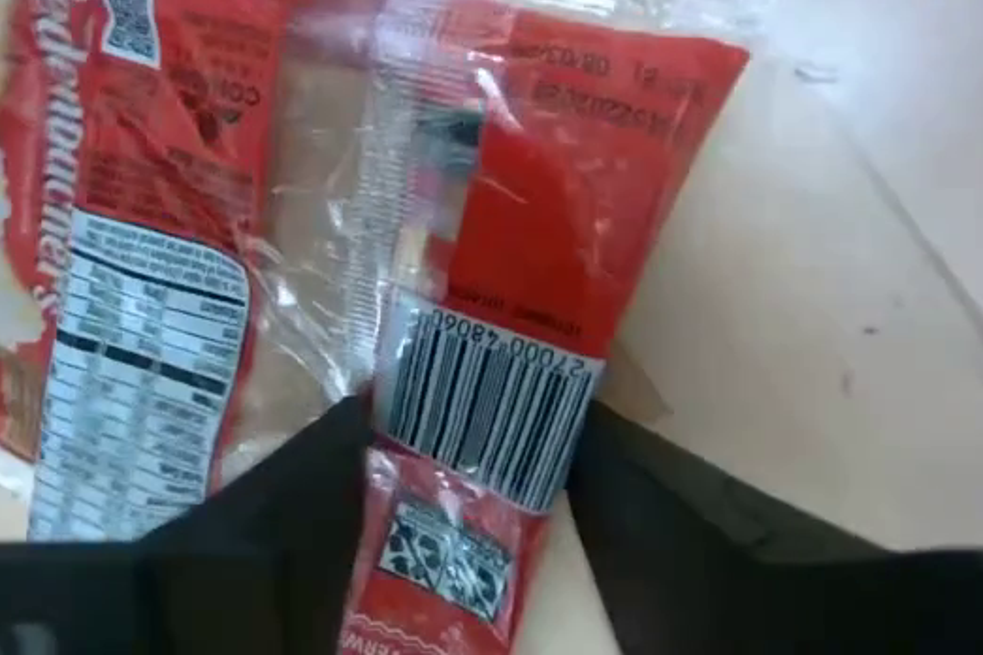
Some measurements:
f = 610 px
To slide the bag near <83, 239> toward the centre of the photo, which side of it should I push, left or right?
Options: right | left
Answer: left
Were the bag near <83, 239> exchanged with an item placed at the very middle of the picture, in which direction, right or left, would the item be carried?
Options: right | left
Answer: left
